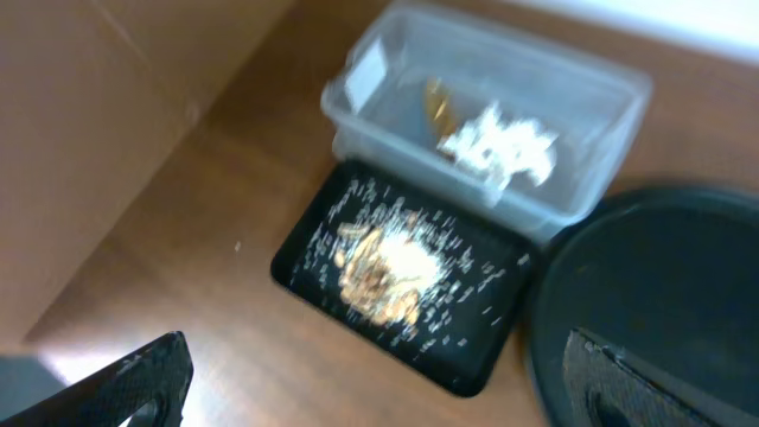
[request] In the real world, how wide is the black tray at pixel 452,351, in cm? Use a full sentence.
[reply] The black tray at pixel 452,351 is roughly 18.9 centimeters across.
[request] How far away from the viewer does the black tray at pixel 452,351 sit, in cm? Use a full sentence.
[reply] The camera is separated from the black tray at pixel 452,351 by 42.7 centimeters.
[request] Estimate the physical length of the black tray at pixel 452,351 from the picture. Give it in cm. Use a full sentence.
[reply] Lengthwise, the black tray at pixel 452,351 comes in at around 27.9 centimeters.
